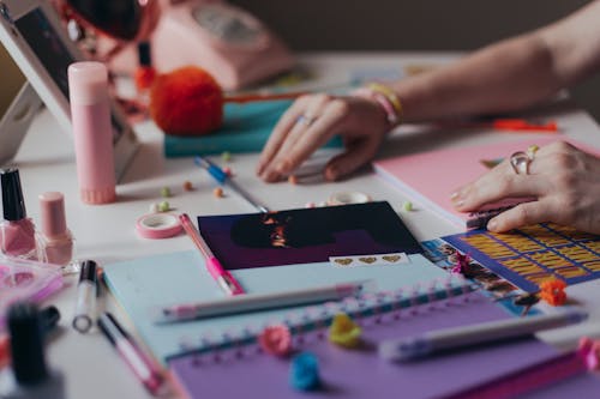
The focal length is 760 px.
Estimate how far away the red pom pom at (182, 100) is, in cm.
104.3
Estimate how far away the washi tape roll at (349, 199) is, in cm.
89.6
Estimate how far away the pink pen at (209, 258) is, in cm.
69.8
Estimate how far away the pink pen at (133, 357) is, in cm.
57.7
